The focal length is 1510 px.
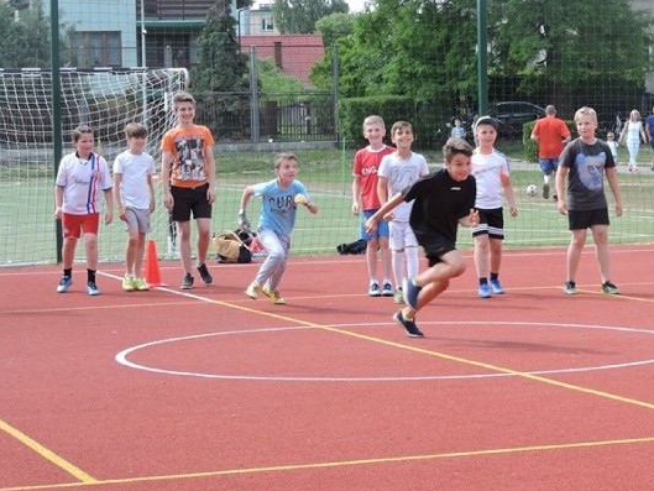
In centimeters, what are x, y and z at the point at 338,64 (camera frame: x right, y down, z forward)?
(38, -619, 5167)

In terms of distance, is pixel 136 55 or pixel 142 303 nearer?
pixel 142 303

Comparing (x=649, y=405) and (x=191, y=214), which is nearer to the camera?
(x=649, y=405)

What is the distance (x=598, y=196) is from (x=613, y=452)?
805 centimetres

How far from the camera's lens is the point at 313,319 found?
13.7 meters

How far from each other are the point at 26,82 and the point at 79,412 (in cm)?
1939

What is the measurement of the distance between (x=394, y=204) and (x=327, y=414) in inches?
162

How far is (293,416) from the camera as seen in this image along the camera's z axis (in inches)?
348

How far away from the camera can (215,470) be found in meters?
7.41

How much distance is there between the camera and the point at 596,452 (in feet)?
25.0

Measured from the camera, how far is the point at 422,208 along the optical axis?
499 inches

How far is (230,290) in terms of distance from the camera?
1655cm

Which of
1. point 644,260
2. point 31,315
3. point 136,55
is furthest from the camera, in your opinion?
point 136,55

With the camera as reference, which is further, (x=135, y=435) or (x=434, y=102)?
(x=434, y=102)

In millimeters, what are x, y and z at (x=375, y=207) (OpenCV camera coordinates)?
(491, -390, 15322)

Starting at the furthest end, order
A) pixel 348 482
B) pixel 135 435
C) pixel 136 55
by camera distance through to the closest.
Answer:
pixel 136 55 → pixel 135 435 → pixel 348 482

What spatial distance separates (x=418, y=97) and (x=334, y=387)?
110 ft

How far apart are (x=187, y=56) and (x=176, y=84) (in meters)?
40.8

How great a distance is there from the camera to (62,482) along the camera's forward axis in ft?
23.6

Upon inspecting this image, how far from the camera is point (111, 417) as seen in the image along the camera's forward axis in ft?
29.3

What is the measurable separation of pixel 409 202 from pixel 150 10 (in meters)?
51.3

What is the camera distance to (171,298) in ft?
51.9

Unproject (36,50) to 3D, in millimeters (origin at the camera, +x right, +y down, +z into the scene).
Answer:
(-10004, -6731, 52328)
